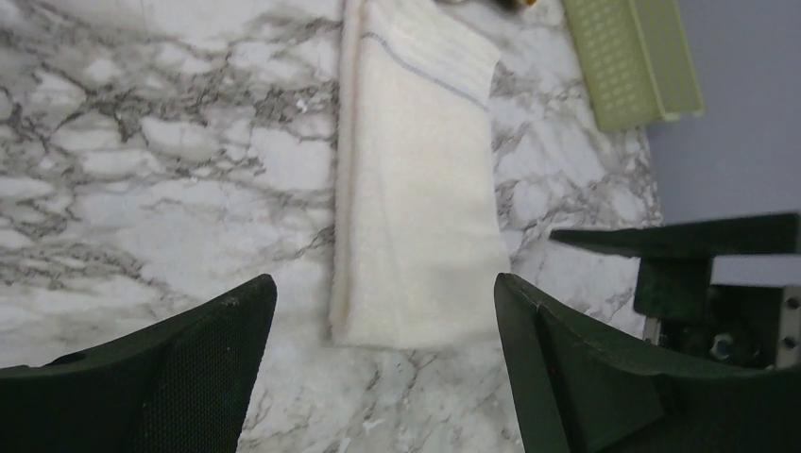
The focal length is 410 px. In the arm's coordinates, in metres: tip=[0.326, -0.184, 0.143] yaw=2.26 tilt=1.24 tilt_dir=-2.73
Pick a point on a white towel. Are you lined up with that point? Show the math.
White towel: pixel (421, 257)
Where the gripper would land, going straight down: (259, 307)
Gap right in the picture ≈ 0.121 m
Gap up in the picture ≈ 0.044 m
Picture right, in the arm's axes = (cos(yaw), sin(yaw)) = (cos(2.26), sin(2.26)) = (-0.636, 0.772)
Picture up, in the arm's axes = (-sin(yaw), cos(yaw)) = (-0.772, -0.636)
Move = gap right × picture right + gap up × picture up = 0.121 × (-0.636, 0.772) + 0.044 × (-0.772, -0.636) = (-0.111, 0.065) m
Target = tip + move = (0.326, -0.184) + (-0.111, 0.065) = (0.215, -0.119) m
Distance to move = √((-0.111)² + 0.065²) = 0.129 m
Lined up (within 0.02 m)? 0.129 ≥ 0.02, so no
